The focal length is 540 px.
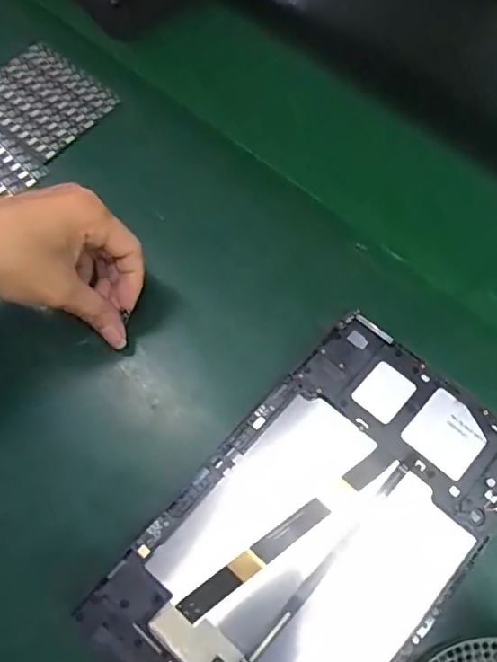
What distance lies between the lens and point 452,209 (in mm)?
399

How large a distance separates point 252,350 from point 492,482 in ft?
0.582

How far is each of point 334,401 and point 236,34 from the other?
1.444ft

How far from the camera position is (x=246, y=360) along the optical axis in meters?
0.374

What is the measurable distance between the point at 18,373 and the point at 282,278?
19.3 cm

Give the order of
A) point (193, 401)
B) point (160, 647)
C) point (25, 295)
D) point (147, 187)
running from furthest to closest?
point (147, 187), point (193, 401), point (25, 295), point (160, 647)

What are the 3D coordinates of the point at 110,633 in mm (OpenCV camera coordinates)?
(-72, 163, 282)

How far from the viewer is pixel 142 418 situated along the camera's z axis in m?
0.362

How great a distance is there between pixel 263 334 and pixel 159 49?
0.354 metres

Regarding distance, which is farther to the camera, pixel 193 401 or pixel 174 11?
pixel 174 11

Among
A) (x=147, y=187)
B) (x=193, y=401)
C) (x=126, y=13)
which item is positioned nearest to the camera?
(x=193, y=401)

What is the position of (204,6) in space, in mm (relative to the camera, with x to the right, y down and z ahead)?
(-39, -314, 567)

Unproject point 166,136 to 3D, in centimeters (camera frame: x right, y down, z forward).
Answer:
(-6.3, -15.4, 46.1)

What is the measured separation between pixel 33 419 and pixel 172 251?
15.4 cm

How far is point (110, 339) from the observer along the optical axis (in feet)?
1.208

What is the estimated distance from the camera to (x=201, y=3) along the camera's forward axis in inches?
22.44

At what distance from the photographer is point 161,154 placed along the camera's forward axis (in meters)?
0.457

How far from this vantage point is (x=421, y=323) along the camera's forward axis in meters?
0.367

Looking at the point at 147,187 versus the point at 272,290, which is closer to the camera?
the point at 272,290

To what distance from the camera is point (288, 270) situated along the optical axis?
391 millimetres

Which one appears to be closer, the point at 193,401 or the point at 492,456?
the point at 492,456

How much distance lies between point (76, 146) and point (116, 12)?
0.164 m

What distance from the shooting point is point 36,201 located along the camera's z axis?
1.064ft
